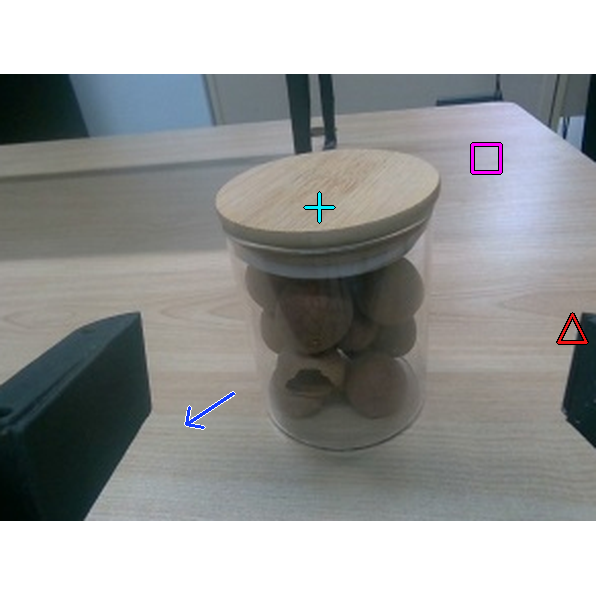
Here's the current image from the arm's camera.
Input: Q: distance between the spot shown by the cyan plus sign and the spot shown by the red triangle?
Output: approximately 140 millimeters
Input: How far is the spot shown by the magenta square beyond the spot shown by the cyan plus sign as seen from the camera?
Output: approximately 276 millimeters
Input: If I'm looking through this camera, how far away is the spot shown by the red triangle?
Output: approximately 192 millimeters
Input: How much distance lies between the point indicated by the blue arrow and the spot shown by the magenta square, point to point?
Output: approximately 361 millimeters
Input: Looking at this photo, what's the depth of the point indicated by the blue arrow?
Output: approximately 172 millimeters
